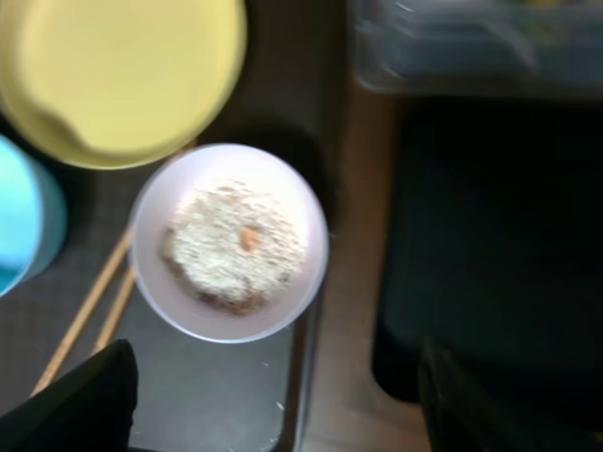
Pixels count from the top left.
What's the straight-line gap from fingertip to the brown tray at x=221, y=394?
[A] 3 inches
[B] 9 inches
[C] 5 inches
B
